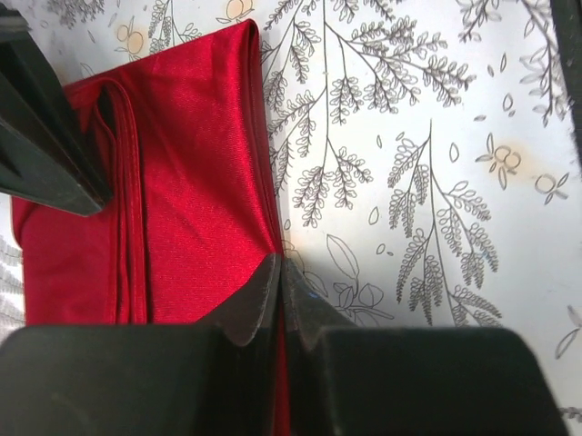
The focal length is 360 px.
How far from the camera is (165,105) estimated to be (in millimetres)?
172

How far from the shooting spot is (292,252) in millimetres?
154

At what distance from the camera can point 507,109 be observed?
0.123m

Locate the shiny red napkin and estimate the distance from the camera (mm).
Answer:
[195, 181], 166 mm

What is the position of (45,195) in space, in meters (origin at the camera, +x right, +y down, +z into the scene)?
(-0.112, -0.012, 0.165)

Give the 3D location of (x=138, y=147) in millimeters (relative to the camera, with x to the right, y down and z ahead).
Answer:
(-73, -37, 178)

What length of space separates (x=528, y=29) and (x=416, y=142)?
51 mm

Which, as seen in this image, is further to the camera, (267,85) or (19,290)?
(19,290)

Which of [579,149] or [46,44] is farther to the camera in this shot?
[46,44]

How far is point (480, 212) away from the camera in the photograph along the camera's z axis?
0.127 m

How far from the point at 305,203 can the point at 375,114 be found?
45 millimetres

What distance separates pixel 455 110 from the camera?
129 millimetres

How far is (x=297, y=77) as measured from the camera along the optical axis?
0.152 metres

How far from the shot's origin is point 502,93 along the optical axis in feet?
0.406

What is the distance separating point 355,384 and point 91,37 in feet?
0.762

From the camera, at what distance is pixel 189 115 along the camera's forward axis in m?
0.166

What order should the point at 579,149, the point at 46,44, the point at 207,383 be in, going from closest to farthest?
the point at 207,383 → the point at 579,149 → the point at 46,44

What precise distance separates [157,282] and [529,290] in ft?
0.512
